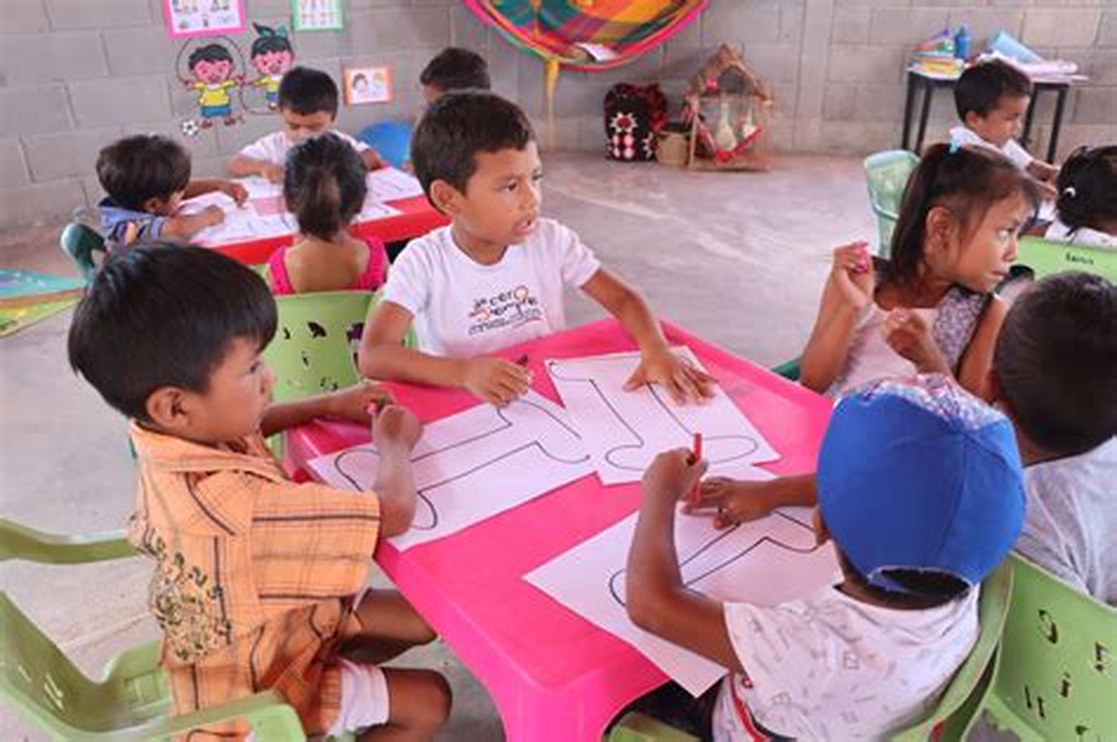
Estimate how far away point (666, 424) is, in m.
1.340
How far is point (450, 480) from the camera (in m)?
1.232
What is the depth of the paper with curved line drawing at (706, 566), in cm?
102.9
